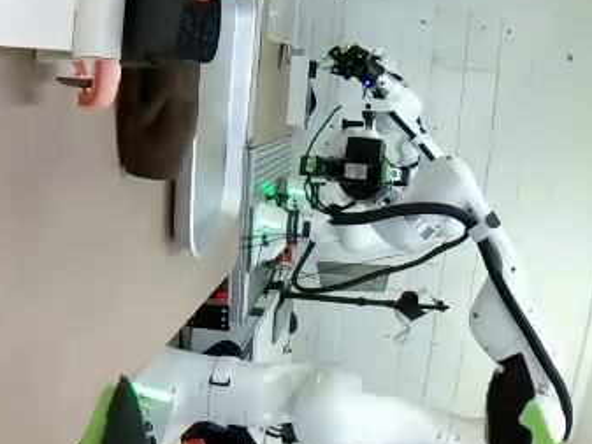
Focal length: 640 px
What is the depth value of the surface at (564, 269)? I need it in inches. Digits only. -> 149.0
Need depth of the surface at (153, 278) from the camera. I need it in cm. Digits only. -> 69.8
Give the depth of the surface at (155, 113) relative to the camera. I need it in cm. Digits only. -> 56.4
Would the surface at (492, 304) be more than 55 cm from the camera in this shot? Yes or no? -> yes
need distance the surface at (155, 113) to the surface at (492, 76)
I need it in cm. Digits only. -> 351.4
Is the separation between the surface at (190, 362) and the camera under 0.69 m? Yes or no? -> no
